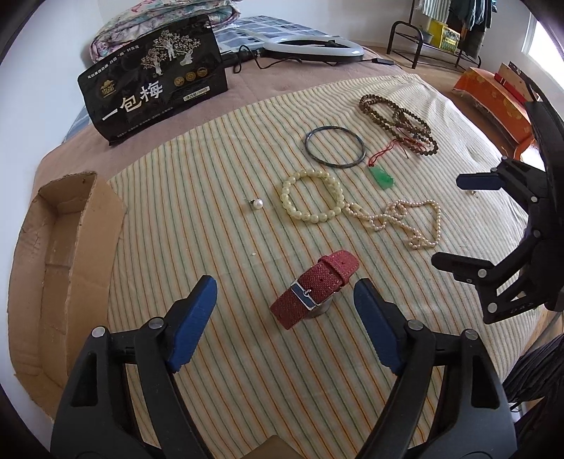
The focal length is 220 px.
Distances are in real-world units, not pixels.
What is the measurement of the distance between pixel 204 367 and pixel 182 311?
0.328ft

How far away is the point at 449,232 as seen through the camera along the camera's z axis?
18.1 cm

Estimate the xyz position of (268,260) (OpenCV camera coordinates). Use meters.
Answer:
(-0.012, 0.030, 0.175)

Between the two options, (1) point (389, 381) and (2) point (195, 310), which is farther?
(1) point (389, 381)

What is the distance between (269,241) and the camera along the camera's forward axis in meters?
0.183

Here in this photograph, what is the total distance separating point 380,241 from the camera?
0.180m

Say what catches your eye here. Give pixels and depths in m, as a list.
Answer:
- striped cloth (219, 219): 0.193 m

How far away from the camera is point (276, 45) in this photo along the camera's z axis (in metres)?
0.365

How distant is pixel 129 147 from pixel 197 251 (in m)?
0.234

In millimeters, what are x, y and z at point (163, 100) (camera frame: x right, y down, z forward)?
(-191, -195, 267)

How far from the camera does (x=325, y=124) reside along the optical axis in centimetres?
25.3

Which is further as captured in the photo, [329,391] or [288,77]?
[288,77]

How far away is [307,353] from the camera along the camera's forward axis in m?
0.140

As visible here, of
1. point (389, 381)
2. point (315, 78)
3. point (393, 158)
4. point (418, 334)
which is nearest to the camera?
point (418, 334)

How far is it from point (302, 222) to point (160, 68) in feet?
1.050

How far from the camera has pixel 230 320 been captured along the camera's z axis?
5.99 inches

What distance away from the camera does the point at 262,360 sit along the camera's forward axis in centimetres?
13.8

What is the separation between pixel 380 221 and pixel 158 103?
355mm
